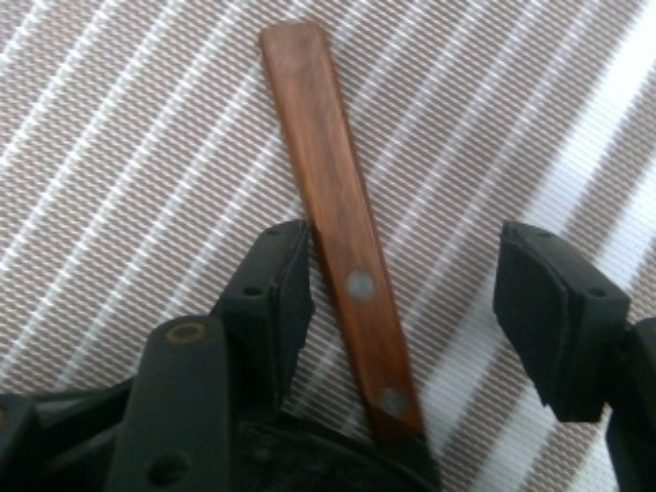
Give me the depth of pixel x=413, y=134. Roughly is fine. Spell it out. Four inches.
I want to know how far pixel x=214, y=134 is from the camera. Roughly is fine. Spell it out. Four inches.
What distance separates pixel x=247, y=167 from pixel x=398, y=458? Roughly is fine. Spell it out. Three inches.
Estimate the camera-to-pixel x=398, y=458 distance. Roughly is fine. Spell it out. Four inches.
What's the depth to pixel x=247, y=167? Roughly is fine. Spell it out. Four inches.
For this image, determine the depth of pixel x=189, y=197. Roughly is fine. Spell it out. Four inches.
